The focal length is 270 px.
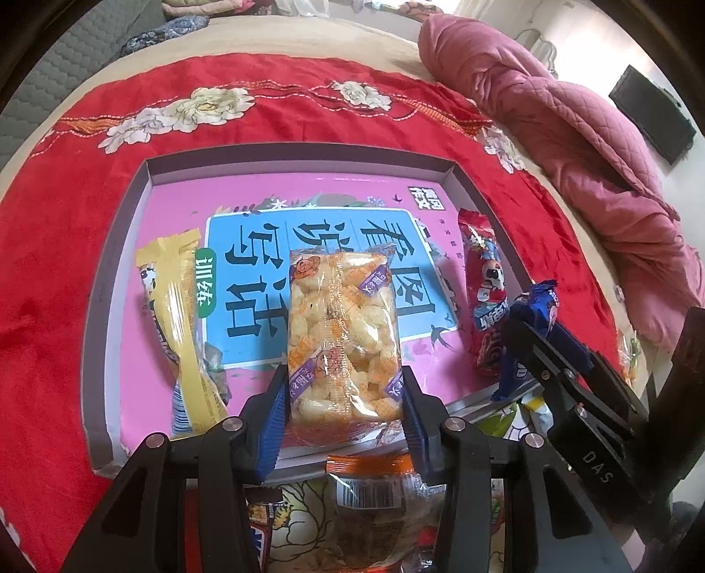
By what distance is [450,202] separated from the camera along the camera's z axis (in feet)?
0.830

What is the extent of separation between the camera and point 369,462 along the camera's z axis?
4.05 inches

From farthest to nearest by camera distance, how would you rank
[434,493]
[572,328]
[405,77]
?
1. [405,77]
2. [572,328]
3. [434,493]

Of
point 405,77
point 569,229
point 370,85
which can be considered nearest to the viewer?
point 569,229

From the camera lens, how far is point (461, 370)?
0.170 metres

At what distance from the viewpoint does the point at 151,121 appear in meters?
0.213

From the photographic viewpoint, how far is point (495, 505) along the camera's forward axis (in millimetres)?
114

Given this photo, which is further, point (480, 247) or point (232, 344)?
point (480, 247)

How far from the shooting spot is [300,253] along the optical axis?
0.413ft

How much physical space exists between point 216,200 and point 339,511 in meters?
0.220

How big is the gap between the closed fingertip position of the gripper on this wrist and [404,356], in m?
0.050

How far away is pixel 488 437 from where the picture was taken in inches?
2.81

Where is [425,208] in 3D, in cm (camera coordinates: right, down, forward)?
(7.5, -8.9, 23.9)

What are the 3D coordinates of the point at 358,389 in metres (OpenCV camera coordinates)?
(0.004, 0.033, 0.099)

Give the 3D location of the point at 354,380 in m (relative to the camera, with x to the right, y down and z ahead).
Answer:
(0.003, 0.030, 0.101)

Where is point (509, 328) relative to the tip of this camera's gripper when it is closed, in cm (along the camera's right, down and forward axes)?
(9.4, -2.0, 0.7)

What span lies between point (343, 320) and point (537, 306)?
0.368ft

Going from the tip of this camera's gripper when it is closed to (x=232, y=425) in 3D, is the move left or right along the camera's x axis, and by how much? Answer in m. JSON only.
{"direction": "left", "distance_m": 0.036}

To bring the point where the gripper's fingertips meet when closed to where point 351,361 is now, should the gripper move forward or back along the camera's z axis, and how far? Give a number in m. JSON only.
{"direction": "back", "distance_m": 0.027}

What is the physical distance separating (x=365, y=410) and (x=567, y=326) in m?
0.270

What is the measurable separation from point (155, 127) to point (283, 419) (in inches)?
13.55

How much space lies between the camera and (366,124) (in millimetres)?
285

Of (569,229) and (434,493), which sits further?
(569,229)

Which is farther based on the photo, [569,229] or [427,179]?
[569,229]

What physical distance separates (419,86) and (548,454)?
1.744 ft

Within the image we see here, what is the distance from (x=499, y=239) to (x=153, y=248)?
26.1cm

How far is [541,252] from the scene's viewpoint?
0.887 ft
